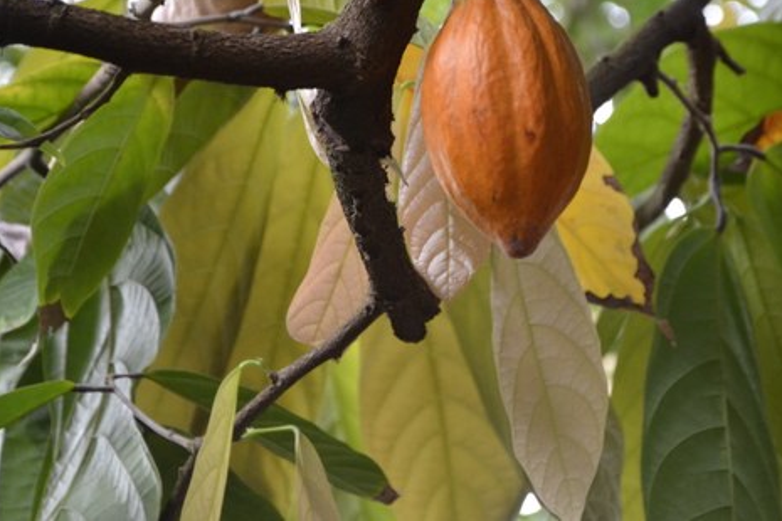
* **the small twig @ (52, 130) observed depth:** 1.25 metres.
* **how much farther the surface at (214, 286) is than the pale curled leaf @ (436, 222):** 0.24 metres.
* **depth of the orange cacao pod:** 1.14 metres.
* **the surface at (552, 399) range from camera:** 1.30 metres.
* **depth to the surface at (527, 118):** 1.13 metres.
